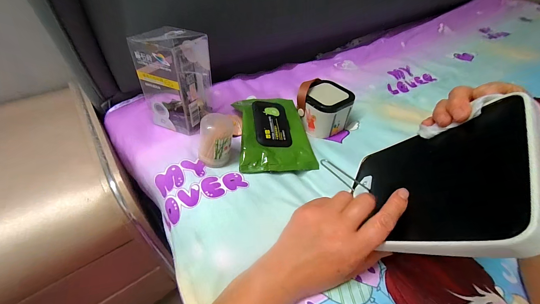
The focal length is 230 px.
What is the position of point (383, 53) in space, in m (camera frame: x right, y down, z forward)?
(0.337, -0.292, 0.687)

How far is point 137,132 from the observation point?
0.379 meters

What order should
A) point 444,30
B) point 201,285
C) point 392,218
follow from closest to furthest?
point 392,218, point 201,285, point 444,30

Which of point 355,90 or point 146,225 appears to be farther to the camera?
point 355,90

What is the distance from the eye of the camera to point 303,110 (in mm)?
425

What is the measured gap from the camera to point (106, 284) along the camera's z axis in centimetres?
50.8

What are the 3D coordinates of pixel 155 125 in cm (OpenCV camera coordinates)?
(-19.3, -4.5, 39.0)

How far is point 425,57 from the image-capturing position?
70.6 cm

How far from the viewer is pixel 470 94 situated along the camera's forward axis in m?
0.241

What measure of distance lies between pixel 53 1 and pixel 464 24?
1223 mm

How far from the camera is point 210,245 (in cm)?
28.1

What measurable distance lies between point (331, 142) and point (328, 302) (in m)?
0.253

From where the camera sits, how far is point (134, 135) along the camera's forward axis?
1.227 feet

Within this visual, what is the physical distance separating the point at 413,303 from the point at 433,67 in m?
0.646

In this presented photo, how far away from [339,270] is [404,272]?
0.097m

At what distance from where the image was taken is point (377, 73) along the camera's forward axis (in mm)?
578

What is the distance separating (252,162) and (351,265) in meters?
0.185

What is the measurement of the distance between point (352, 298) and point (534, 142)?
0.644ft

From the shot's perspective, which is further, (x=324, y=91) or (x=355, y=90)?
(x=355, y=90)

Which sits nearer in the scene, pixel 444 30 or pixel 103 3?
pixel 103 3

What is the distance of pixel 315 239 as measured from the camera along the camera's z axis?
0.222 metres

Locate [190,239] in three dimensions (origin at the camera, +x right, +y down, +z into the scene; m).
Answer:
(-0.099, 0.109, 0.288)

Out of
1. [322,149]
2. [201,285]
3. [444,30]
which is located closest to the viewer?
[201,285]
